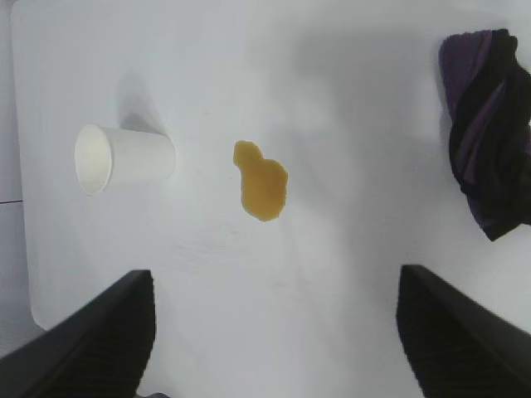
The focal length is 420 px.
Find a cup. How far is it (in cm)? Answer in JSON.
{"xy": [111, 155], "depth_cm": 37.6}
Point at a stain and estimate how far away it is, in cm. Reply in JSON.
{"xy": [264, 177], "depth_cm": 37.3}
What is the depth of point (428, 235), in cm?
28.5
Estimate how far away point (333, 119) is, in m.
0.326
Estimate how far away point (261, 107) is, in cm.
37.1
